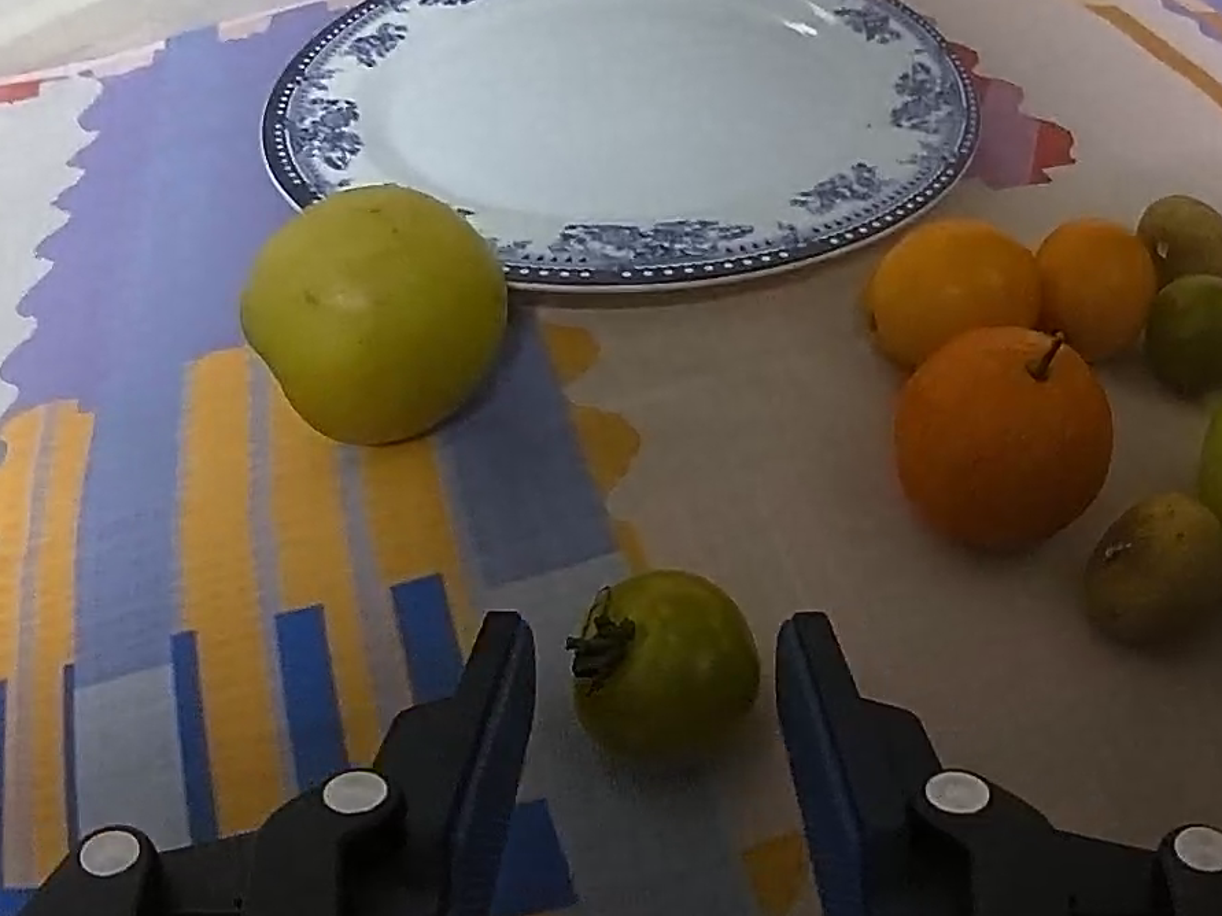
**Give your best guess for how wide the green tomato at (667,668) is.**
26 mm

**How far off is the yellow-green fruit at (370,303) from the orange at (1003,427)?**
107 mm

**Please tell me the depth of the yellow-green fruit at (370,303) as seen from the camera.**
137 mm

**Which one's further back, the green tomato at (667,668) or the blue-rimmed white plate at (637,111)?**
the blue-rimmed white plate

